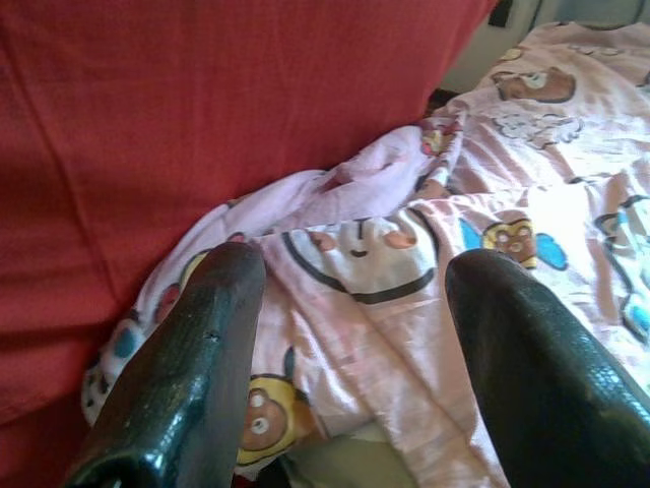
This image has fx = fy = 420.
> Which is the more distant of the surface at (88, 251) and the surface at (77, 414)?
the surface at (77, 414)
> Give me the range from the camera to the surface at (21, 372).
35.1 cm
> What's the additional depth of the surface at (301, 361) compared with the surface at (219, 21)?
6.9 cm
> Quick one: depth of the surface at (602, 276)?
45.2 cm
> how far away is the surface at (349, 261) from the camera in this shot
40.2 cm
> Taking depth into account, what's the distance between the surface at (602, 276) and the surface at (301, 361)?
34.8 cm
> What's the straight distance from the surface at (88, 251) over to the surface at (349, 261)?
23.3 cm
